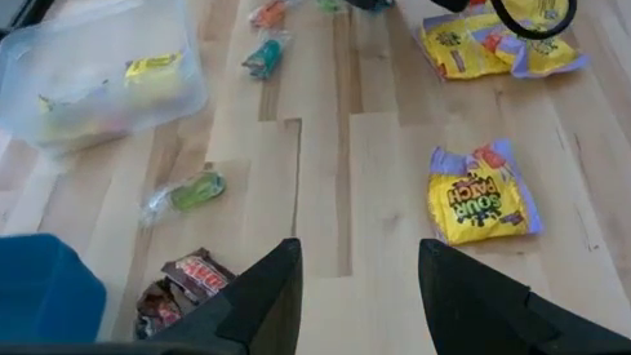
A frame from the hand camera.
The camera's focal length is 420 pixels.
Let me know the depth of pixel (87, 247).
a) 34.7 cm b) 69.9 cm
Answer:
a
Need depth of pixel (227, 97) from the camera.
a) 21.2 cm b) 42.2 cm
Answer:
b
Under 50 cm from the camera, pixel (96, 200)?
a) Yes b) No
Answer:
a
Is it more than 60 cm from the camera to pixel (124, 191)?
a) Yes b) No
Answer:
b
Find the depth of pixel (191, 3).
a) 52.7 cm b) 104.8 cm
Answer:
a
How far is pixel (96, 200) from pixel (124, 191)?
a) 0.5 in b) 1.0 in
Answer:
b
